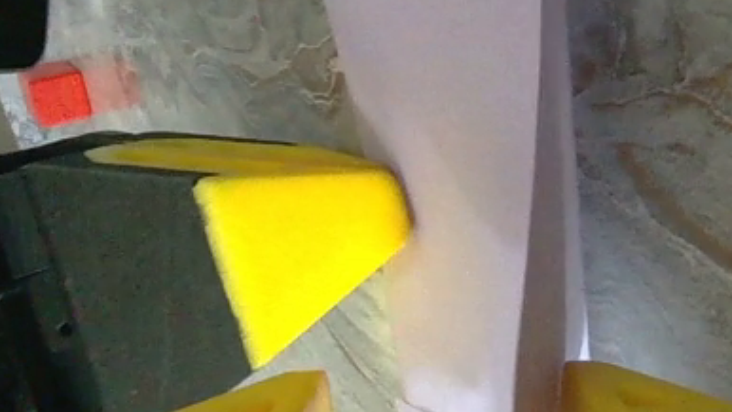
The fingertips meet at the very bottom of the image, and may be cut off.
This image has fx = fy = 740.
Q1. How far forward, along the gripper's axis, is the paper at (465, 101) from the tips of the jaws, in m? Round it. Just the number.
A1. 0.04

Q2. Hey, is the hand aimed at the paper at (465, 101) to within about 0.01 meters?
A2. no

